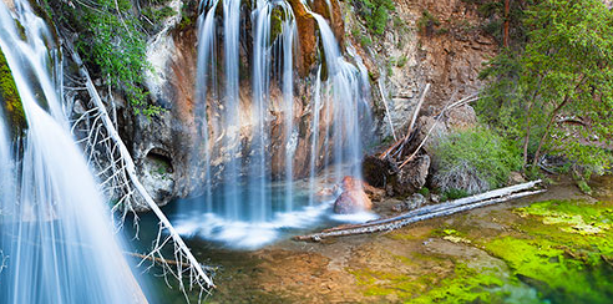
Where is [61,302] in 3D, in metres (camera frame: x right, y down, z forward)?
(-2.83, 1.79, 7.48)

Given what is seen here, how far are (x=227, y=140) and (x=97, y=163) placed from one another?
3.78 meters

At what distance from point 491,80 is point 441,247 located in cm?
1065

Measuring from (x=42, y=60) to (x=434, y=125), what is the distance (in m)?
8.79

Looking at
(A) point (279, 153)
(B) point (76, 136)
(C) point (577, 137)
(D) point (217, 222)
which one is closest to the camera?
(B) point (76, 136)

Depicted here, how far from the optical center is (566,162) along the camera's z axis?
52.6 feet

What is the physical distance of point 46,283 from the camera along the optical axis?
7660 mm

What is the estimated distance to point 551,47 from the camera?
1500cm

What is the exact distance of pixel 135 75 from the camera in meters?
11.4

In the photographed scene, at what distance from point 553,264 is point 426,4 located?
15229 millimetres

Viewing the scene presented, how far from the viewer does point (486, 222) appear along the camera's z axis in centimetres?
1183

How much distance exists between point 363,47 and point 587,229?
25.7 feet

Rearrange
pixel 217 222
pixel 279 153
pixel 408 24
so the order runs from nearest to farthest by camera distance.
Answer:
pixel 217 222
pixel 279 153
pixel 408 24

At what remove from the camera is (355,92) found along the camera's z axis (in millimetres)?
14801

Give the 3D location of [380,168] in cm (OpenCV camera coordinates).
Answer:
(179, 42, 1434)

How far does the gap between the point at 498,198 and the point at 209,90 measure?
6.64 metres

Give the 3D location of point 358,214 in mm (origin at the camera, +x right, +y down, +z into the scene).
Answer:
(1111, 1307, 12520)

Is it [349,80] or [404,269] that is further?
[349,80]

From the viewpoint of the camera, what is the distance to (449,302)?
318 inches

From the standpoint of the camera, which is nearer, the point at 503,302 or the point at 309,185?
the point at 503,302

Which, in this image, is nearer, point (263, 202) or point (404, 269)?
point (404, 269)

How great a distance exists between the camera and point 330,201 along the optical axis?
1363 centimetres

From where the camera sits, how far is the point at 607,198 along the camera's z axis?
1388 cm
